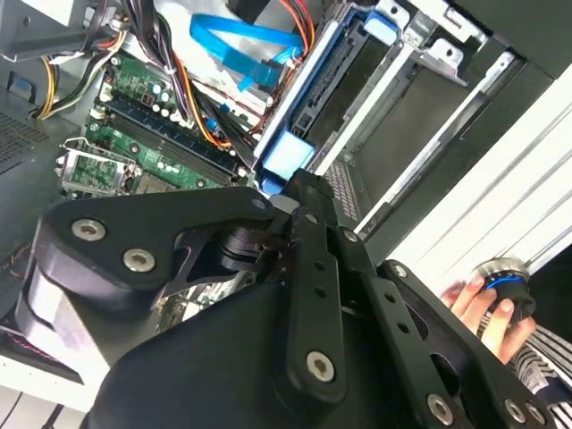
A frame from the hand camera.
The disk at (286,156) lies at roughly 21 centimetres from the camera.
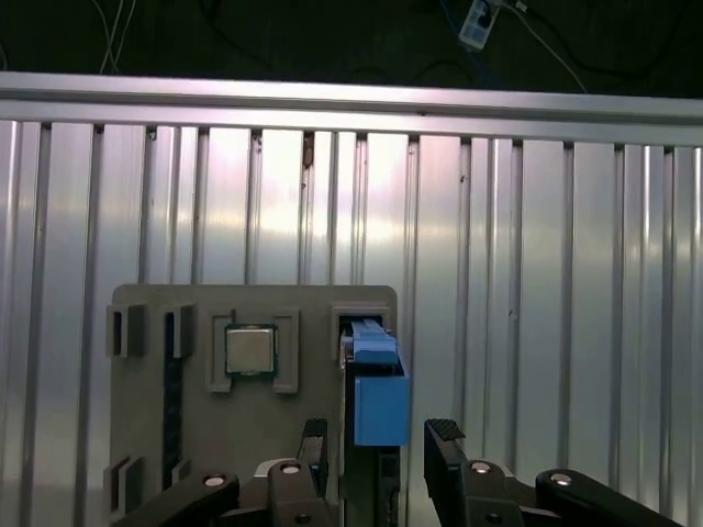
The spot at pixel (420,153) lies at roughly 33 centimetres from the camera.
